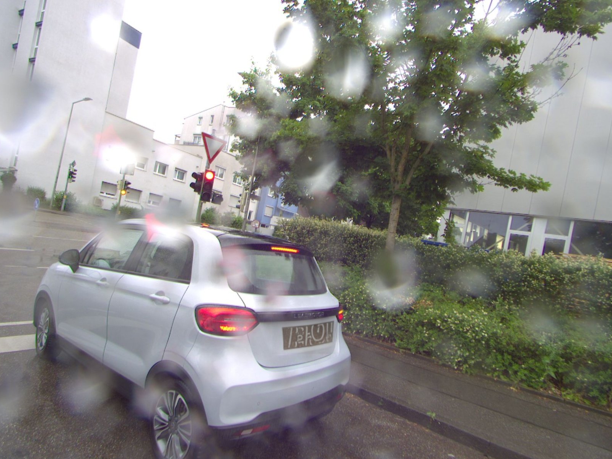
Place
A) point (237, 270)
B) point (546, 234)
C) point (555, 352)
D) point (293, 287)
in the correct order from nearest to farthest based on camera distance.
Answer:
1. point (237, 270)
2. point (293, 287)
3. point (555, 352)
4. point (546, 234)

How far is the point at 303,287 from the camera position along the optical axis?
3.52 metres

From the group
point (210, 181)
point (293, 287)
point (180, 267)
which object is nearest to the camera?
point (180, 267)

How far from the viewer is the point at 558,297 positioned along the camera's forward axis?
21.1 ft

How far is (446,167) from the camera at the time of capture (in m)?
7.72

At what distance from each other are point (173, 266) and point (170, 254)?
12cm

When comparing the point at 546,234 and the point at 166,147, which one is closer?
the point at 546,234

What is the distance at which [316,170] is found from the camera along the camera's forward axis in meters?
14.9

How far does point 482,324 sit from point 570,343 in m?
1.02

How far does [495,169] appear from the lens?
23.9ft

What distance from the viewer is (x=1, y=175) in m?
29.4

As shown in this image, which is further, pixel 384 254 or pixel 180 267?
pixel 384 254

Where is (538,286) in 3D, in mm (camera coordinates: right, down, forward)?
(3901, 931, 6564)

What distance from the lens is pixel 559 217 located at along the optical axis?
1466 centimetres

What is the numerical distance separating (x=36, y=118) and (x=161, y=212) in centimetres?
1217

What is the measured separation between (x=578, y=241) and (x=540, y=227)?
128 cm

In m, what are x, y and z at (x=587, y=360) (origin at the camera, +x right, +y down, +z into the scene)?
(3.53, 1.59, 4.91)

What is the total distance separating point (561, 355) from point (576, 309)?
177 centimetres

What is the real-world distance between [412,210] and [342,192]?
30.1 ft

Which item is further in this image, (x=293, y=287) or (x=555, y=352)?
(x=555, y=352)

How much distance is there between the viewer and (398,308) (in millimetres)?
6547

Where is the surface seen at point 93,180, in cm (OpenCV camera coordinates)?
(-1926, -426, 3323)

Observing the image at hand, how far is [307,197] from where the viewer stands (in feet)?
55.1
